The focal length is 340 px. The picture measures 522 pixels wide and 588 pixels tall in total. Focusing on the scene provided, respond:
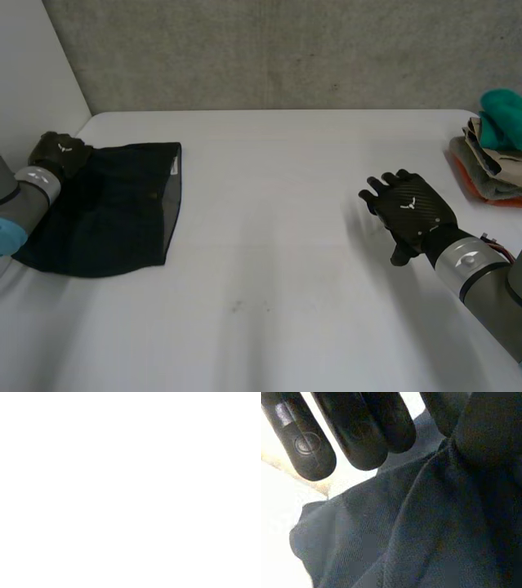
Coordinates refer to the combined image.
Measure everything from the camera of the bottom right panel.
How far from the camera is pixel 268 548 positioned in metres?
0.455

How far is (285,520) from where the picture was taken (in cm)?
48.7

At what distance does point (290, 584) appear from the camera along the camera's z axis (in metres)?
0.461

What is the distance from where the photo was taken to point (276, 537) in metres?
0.468
